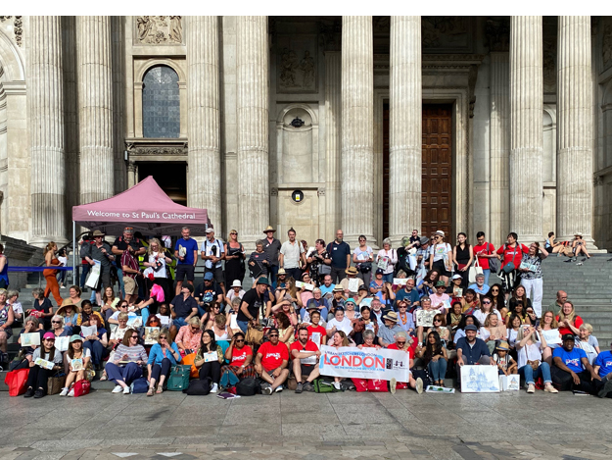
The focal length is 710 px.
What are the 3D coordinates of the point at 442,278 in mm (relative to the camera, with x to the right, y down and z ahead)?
(3149, 1110, 16549)

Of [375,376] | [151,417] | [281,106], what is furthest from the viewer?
[281,106]

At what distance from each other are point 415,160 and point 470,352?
11832 millimetres

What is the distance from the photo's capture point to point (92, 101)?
24660 millimetres

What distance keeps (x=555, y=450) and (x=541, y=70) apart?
1930 centimetres

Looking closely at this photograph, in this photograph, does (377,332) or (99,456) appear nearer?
(99,456)

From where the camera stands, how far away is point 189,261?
55.9ft

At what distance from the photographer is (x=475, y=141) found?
30.1 m

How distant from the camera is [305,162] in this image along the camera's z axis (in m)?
29.3

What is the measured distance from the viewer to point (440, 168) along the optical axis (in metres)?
30.4

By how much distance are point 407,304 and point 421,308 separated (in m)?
0.29

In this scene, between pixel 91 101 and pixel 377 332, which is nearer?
pixel 377 332

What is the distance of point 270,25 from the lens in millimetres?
28690

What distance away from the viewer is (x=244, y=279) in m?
20.2

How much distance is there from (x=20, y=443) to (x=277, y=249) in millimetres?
9929

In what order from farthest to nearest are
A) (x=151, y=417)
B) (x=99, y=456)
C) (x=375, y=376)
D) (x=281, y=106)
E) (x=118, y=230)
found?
(x=281, y=106) > (x=118, y=230) > (x=375, y=376) > (x=151, y=417) > (x=99, y=456)

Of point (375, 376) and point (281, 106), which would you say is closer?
point (375, 376)

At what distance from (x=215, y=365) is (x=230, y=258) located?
460cm

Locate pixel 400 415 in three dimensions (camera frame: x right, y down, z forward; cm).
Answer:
(143, 278, 1075)

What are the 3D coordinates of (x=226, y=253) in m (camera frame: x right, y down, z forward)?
(-1.93, 0.57, 17.37)

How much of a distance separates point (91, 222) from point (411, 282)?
8.53 m

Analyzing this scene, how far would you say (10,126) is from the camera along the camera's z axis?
26.4 m

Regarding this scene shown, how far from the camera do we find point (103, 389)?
13.3 m
